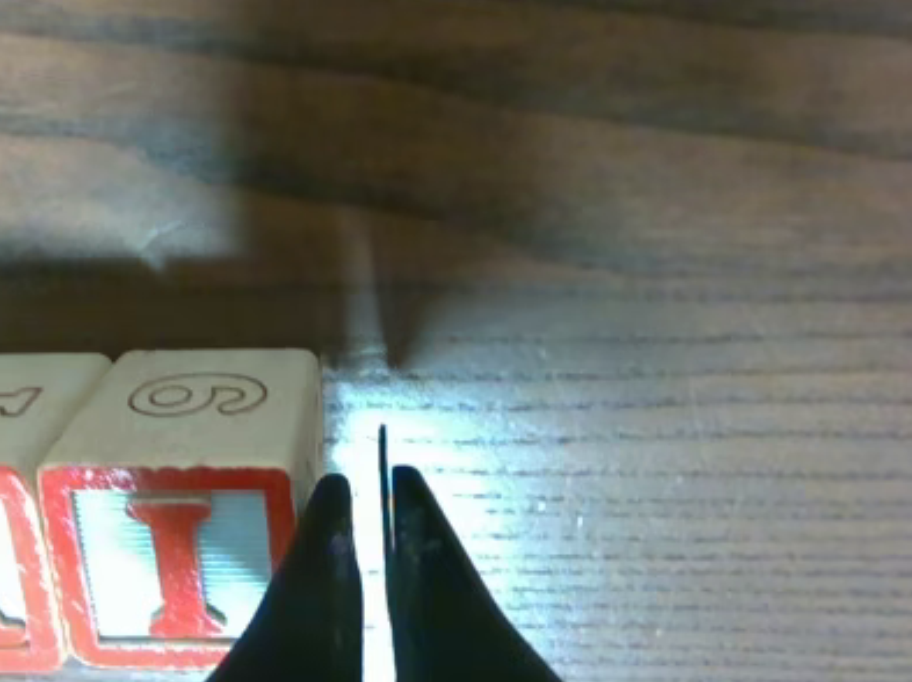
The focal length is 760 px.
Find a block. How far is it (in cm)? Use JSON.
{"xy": [182, 462], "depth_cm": 8.4}
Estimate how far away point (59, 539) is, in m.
0.087
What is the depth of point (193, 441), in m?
0.088
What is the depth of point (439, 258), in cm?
10.6
